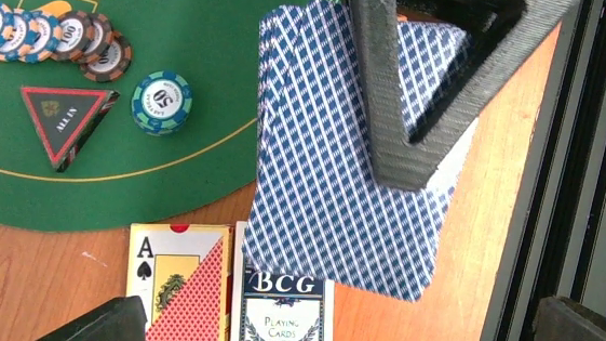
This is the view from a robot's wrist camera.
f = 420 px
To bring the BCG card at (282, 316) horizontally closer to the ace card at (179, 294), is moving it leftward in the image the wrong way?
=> no
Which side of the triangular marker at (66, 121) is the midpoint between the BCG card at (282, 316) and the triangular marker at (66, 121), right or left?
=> right
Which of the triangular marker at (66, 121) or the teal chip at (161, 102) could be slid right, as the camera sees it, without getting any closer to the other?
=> the teal chip
